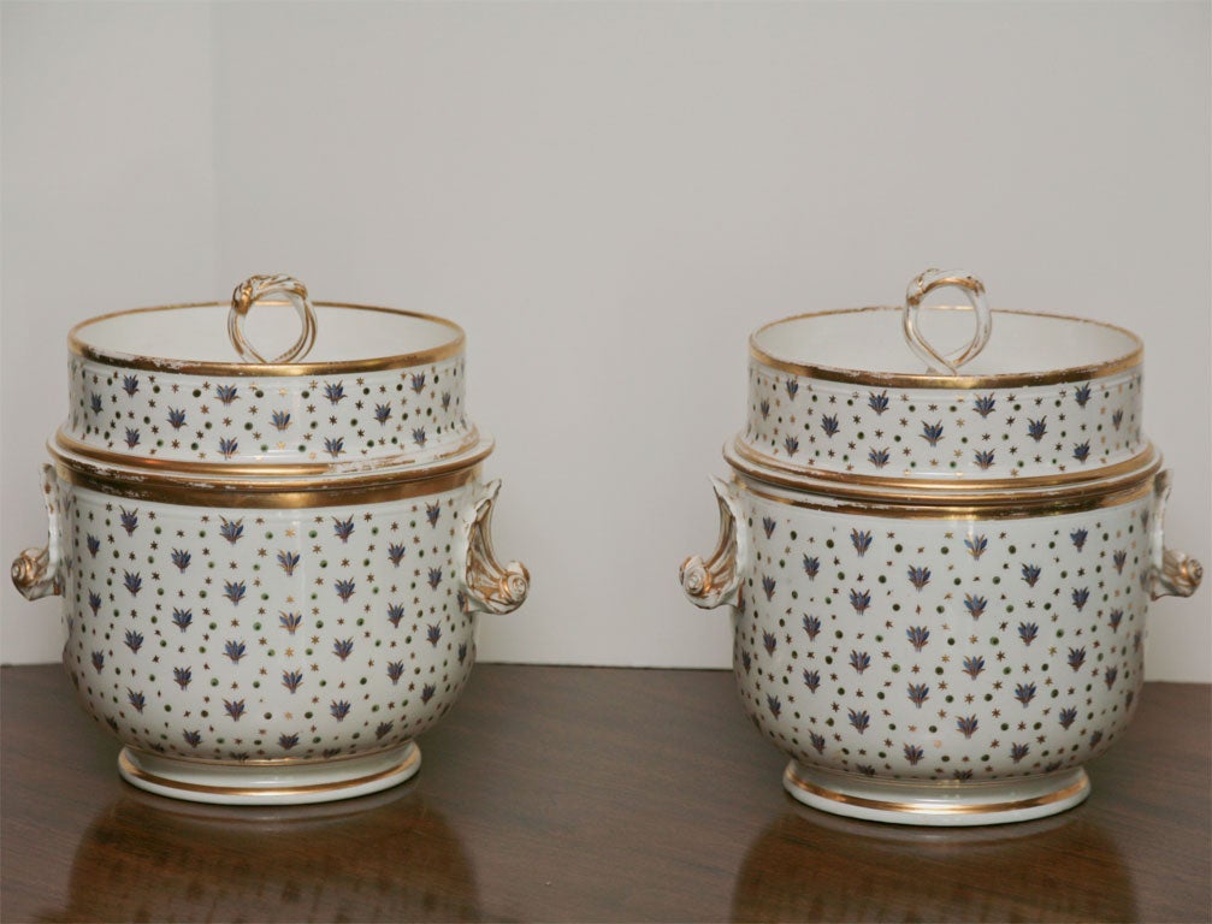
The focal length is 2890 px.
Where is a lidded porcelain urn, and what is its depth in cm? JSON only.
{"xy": [938, 556], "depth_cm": 140.4}
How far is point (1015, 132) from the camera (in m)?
1.644
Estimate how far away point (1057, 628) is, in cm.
142.4
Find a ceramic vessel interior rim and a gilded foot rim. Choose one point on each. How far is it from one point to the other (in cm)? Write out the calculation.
Ceramic vessel interior rim: pixel (210, 338), depth ≈ 158.2 cm
Gilded foot rim: pixel (935, 797), depth ≈ 146.3 cm
Gap in the image plane ≈ 45.2 cm
Depth gap = 158.2 - 146.3 = 11.9 cm
Distance = sqrt(gap in the image plane^2 + depth gap^2) = sqrt(45.2^2 + 11.9^2) = 46.7 cm
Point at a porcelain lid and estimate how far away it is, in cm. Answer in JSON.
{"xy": [265, 400], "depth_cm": 141.8}
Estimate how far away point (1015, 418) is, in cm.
139.5
